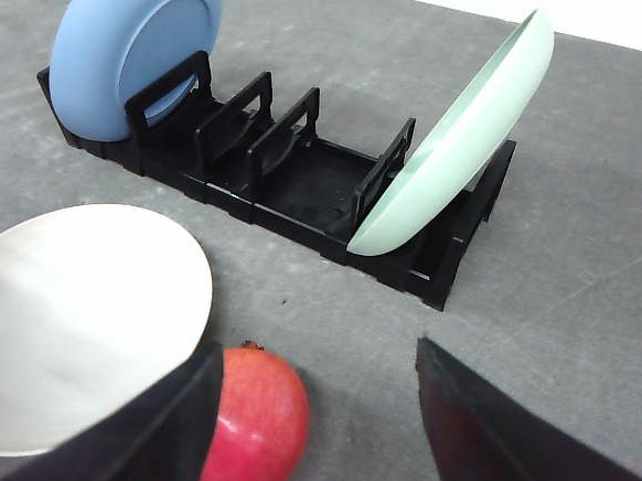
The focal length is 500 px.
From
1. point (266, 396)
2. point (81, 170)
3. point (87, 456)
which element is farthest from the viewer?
point (81, 170)

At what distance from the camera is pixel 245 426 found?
248mm

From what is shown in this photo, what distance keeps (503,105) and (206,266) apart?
22.8 cm

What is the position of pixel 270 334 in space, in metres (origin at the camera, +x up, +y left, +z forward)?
(-0.068, 0.036, 0.360)

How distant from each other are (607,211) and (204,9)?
0.390 meters

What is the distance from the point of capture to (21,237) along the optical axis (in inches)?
15.54

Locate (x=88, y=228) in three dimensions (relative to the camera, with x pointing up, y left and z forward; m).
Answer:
(0.009, 0.190, 0.408)

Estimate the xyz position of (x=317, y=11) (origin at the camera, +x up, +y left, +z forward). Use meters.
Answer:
(0.313, 0.005, 0.681)

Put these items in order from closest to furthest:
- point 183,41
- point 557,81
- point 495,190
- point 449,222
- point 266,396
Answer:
1. point 266,396
2. point 449,222
3. point 495,190
4. point 183,41
5. point 557,81

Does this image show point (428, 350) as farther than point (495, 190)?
No

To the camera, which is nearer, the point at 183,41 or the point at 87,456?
the point at 87,456

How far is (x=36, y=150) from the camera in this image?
0.490 m

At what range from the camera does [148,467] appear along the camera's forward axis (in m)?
0.079

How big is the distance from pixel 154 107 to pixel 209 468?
33.0cm

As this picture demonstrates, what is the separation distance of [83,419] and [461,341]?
0.256 m

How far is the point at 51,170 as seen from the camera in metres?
0.473

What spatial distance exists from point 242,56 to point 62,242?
1.053 ft

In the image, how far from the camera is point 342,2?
69.9 cm

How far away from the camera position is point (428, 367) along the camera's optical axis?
0.111 meters

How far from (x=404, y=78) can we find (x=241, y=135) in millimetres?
225

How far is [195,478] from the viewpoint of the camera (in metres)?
0.103

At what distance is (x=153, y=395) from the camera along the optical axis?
0.095 meters

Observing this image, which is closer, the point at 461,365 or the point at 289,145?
the point at 461,365
